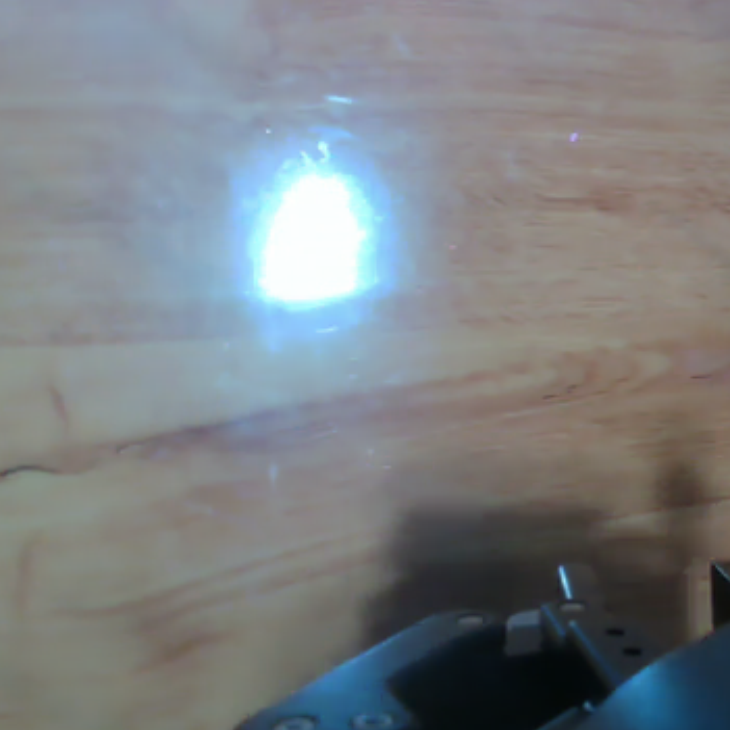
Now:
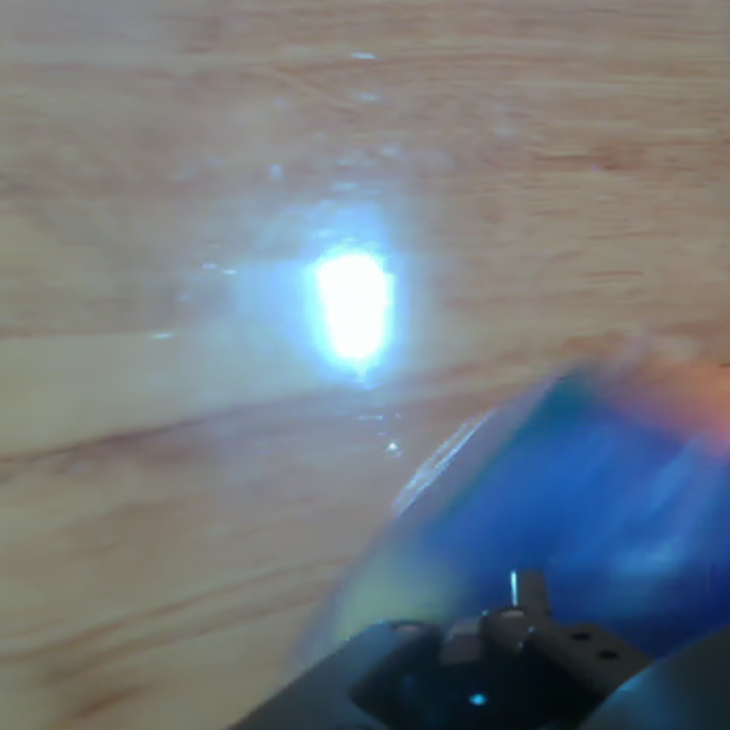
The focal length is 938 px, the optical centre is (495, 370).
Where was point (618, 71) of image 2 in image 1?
[612, 125]
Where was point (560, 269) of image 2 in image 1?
[558, 294]
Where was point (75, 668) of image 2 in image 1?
[154, 618]
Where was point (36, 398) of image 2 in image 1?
[119, 396]
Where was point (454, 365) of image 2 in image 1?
[467, 373]
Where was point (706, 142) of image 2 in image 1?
[683, 188]
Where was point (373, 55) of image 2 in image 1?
[404, 106]
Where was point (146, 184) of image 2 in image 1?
[211, 215]
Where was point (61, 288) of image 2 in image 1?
[139, 303]
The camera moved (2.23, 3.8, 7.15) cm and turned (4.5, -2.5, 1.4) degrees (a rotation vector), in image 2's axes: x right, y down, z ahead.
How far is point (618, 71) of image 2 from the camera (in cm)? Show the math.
In image 1: (612, 125)
Lens distortion: small
Without the rotation = (612, 125) rotated by (-4.5, 2.5, -1.4) degrees = (646, 198)
Parallax in y = 198 - 71 = 127 px
Pixels from centre = 198 - 370 = -172 px
Depth = (focal length * move down - pixels from centre * move ahead) / parallax = (938 * 3.8 - (-172) * 7.15) / 127 = (3564.4 - (-1229.8)) / 127 = 4794.2 / 127 = 37.7 cm
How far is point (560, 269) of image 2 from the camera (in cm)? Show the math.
In image 1: (558, 294)
Lens distortion: small
Without the rotation = (558, 294) rotated by (-4.5, 2.5, -1.4) degrees = (598, 366)
Parallax in y = 366 - 269 = 97 px
Pixels from centre = 366 - 370 = -4 px
Depth = (focal length * move down - pixels from centre * move ahead) / parallax = (938 * 3.8 - (-4) * 7.15) / 97 = (3564.4 - (-28.6)) / 97 = 3593 / 97 = 37.0 cm
